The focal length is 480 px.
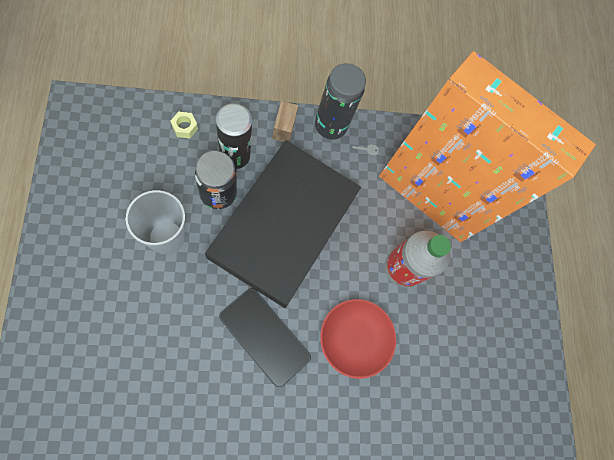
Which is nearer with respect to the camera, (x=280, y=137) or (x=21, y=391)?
(x=21, y=391)

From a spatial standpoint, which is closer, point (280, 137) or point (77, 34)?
point (280, 137)

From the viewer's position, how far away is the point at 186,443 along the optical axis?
708mm

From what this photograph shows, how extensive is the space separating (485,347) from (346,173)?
378 mm

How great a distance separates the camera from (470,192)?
721mm

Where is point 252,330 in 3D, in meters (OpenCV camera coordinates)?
(-0.085, 0.157, 0.757)

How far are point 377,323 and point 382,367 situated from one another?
2.80 inches

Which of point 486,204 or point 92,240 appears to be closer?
point 486,204

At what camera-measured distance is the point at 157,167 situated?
0.818m

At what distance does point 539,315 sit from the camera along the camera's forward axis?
0.835 m

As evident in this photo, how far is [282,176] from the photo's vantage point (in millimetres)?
801

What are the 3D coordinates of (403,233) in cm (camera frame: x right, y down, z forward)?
(16.8, 0.6, 84.4)

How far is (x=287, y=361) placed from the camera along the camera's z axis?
0.751 m

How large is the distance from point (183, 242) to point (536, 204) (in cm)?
63.8

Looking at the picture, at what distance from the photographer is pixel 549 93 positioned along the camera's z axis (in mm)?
2111

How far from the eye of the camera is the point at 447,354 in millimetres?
795

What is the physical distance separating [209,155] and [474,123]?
1.229 feet
